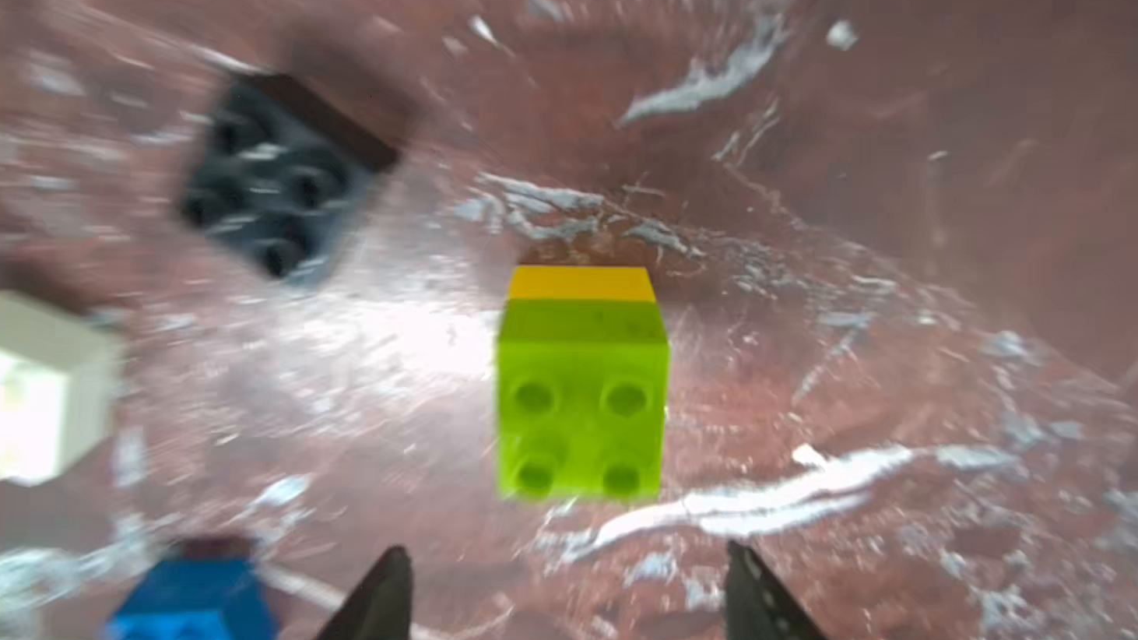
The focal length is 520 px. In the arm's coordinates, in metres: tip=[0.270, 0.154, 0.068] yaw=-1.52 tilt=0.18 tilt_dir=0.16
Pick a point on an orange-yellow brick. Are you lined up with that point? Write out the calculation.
Orange-yellow brick: at (581, 286)
Spot straight below the gripper: (573, 415)
Offset right in the image: about 0.001 m
Offset up in the image: about 0.039 m
Image right, in the arm's axes = (cos(yaw), sin(yaw)) = (cos(-1.52), sin(-1.52)) = (0.051, -0.999)
Image up, in the arm's axes = (-sin(yaw), cos(yaw)) = (0.999, 0.051)
Move = offset right * image right + offset up * image up = 0.001 * (0.051, -0.999) + 0.039 * (0.999, 0.051) = (0.039, 0.001) m
Goal = tip + move = (0.270, 0.154) + (0.039, 0.001) = (0.309, 0.155) m
Length of the move = sqrt(0.039^2 + 0.001^2) = 0.039 m
Lined up (within 0.02 m)? 0.039 >= 0.02, so no
